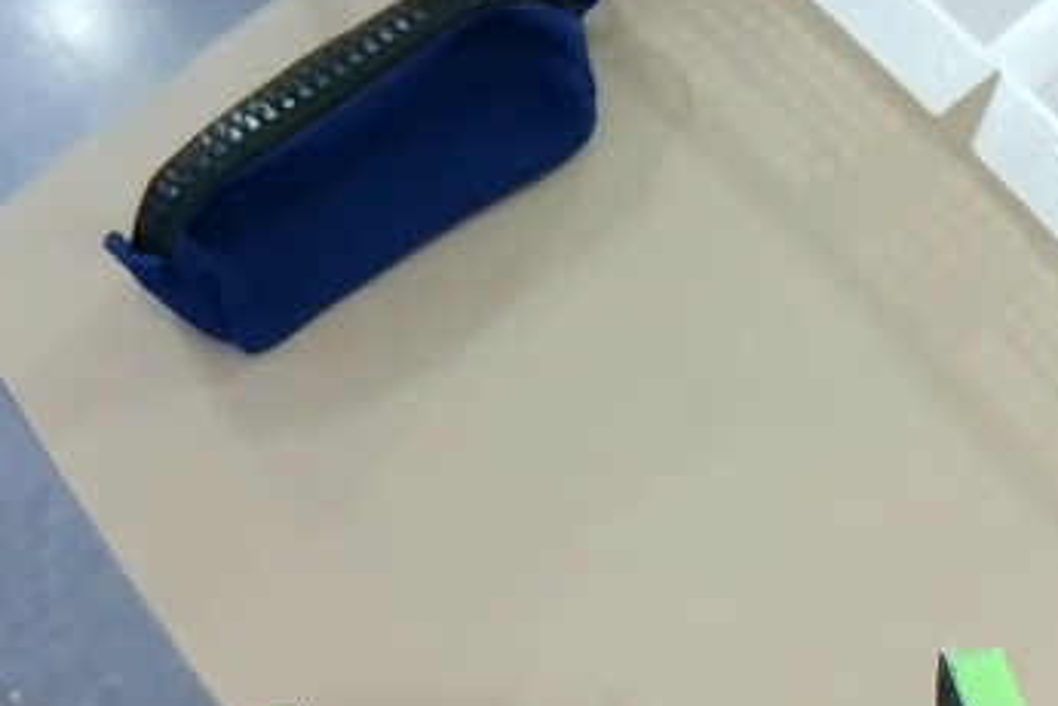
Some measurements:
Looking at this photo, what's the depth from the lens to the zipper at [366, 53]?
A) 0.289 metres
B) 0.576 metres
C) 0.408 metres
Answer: C) 0.408 metres
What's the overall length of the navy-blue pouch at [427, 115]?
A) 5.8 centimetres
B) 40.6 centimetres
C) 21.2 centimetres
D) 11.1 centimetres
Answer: C) 21.2 centimetres
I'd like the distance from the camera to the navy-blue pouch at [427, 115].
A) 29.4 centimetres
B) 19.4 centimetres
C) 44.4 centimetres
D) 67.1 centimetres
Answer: C) 44.4 centimetres
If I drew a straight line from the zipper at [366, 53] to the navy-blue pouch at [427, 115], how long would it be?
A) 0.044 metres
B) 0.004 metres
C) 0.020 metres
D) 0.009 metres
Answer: A) 0.044 metres
